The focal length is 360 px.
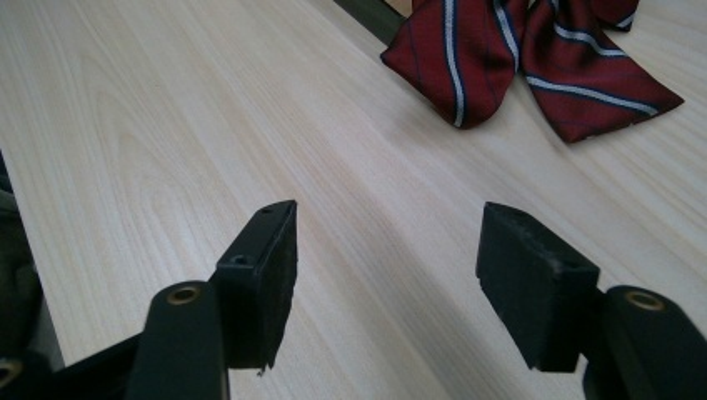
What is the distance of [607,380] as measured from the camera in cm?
6.2

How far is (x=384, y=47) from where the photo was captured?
0.219m

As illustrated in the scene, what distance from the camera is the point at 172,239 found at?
18.8 centimetres

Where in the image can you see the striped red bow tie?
(534,57)

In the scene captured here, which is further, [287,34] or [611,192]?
[287,34]

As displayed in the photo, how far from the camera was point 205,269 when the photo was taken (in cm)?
17.9

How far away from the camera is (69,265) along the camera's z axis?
190 millimetres

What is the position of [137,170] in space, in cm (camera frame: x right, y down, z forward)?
(-12.4, -1.7, 20.7)

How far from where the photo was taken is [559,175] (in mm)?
174

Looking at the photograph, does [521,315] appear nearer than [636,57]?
Yes

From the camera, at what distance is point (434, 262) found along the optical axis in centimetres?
16.7

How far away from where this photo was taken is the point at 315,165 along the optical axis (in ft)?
0.635

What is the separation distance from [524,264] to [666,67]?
0.620 ft

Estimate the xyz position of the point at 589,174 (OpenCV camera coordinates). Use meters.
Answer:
(0.114, -0.012, 0.173)

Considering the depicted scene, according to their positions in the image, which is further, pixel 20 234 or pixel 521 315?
pixel 20 234

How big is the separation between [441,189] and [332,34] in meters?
0.124

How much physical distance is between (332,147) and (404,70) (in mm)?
55

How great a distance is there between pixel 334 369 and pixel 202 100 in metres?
0.171
